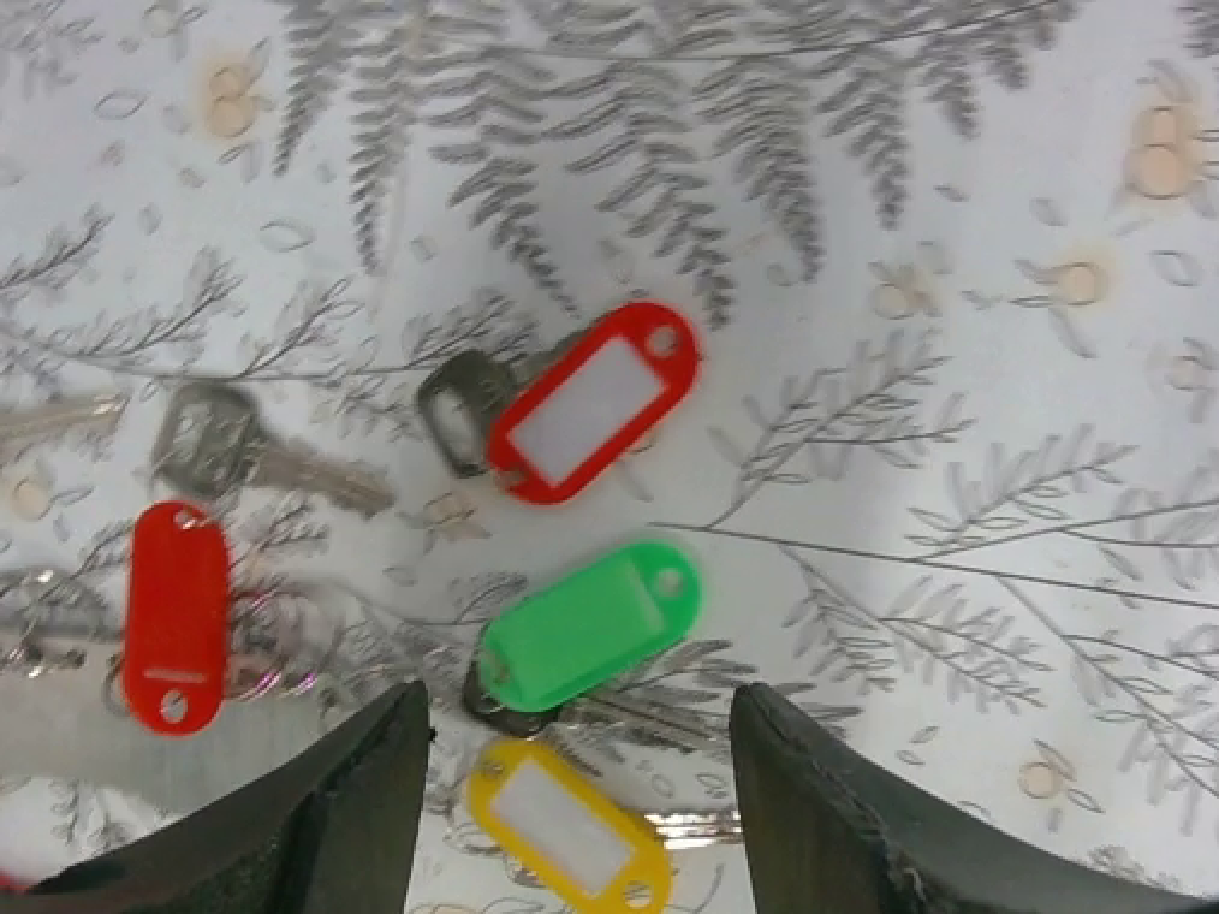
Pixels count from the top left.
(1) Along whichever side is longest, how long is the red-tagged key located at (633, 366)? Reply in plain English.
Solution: Judging from the image, the red-tagged key located at (633, 366) is about 0.048 m long.
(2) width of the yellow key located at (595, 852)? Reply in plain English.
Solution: Edge to edge, the yellow key located at (595, 852) spans 0.022 m.
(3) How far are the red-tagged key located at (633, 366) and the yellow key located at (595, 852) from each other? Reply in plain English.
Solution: The 3D distance between the red-tagged key located at (633, 366) and the yellow key located at (595, 852) comes to 0.100 m.
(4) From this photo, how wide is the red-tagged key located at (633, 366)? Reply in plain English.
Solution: The red-tagged key located at (633, 366) is approximately 0.022 m in width.
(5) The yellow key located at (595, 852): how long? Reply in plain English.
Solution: The true length of the yellow key located at (595, 852), not its pixel size, is 0.050 m.
